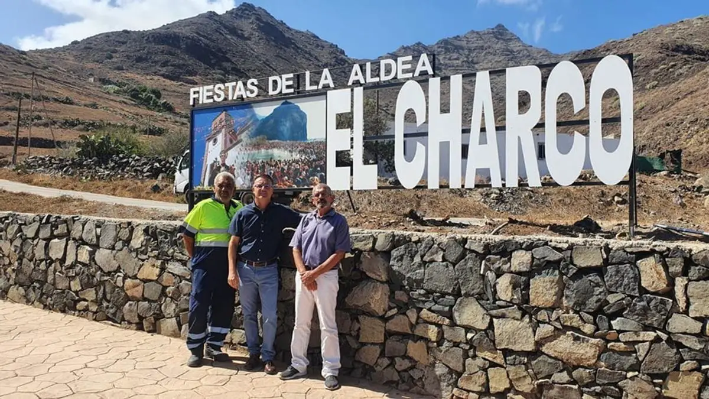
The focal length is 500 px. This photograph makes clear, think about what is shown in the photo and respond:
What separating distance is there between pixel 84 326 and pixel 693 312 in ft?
19.7

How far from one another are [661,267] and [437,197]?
13148mm

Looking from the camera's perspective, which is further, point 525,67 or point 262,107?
point 262,107

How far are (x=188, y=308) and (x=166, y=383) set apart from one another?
1281 mm

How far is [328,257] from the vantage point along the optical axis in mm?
4098

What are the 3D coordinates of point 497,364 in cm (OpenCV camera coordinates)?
(108, 124, 378)

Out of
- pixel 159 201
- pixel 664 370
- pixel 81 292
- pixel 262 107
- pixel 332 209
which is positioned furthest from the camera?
pixel 159 201

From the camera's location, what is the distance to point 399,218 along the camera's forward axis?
1122cm

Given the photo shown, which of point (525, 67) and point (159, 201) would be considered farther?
point (159, 201)

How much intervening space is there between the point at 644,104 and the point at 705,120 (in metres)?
10.0

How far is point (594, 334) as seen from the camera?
11.3 ft

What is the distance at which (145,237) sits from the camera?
5691 millimetres

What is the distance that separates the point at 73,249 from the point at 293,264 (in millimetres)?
3322

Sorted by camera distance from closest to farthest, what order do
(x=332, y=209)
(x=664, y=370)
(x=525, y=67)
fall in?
(x=664, y=370)
(x=332, y=209)
(x=525, y=67)

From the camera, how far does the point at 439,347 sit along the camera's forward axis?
4.01 metres

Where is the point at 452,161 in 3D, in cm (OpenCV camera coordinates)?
(154, -60, 782)

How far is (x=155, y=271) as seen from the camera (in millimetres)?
5582

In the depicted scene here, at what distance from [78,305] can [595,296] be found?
19.3 feet

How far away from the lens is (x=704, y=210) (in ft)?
47.6

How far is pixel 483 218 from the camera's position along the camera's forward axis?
541 inches

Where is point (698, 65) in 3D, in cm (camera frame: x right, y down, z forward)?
(3112, -1209, 4538)

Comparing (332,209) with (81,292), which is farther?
(81,292)

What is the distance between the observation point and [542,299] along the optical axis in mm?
3625
